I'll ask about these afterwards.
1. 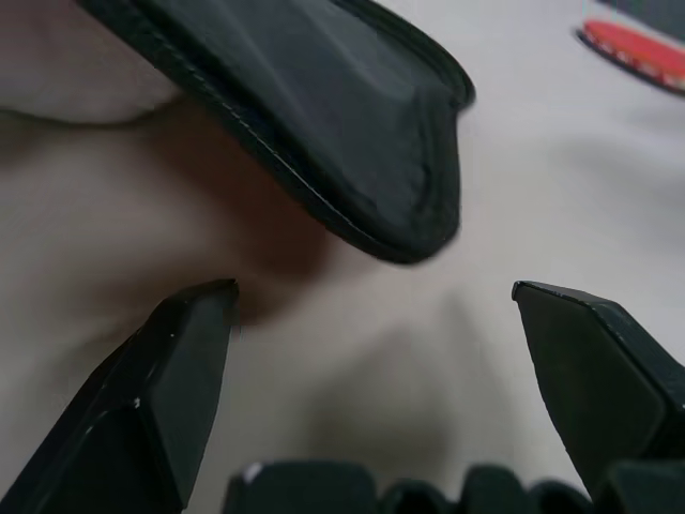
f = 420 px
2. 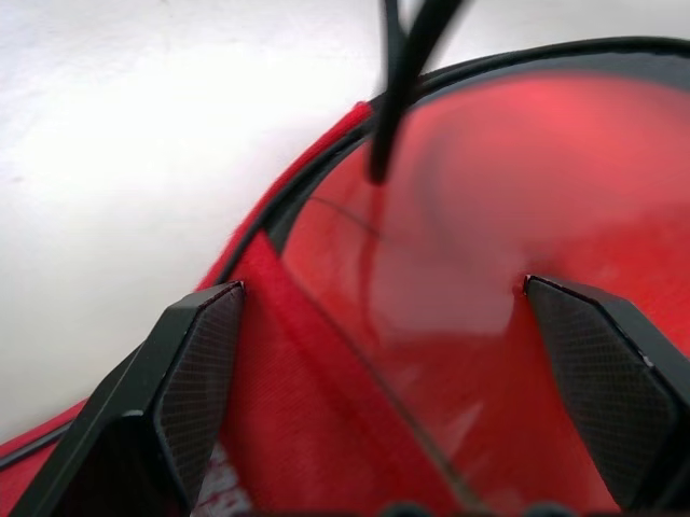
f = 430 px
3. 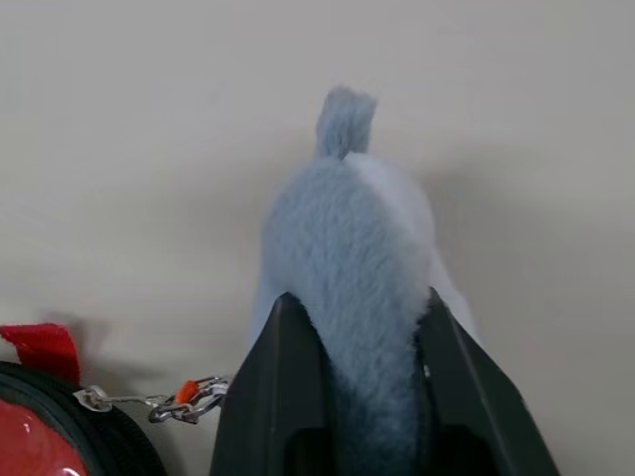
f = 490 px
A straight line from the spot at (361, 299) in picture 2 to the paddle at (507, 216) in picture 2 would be 0.045 m long.
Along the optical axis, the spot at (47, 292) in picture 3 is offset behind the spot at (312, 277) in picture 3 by 0.096 m.
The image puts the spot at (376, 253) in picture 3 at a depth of 0.073 m.
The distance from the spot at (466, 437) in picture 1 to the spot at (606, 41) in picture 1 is 0.469 m.
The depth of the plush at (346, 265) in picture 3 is 0.072 m.
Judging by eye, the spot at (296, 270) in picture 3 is 0.078 m from the camera.
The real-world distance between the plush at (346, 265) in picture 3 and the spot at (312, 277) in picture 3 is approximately 0.006 m.
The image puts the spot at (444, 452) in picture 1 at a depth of 0.111 m.
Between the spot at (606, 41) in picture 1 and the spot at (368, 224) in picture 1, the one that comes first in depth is the spot at (368, 224) in picture 1.
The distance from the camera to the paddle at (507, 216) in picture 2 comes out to 0.110 m.
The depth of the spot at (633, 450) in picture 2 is 0.066 m.
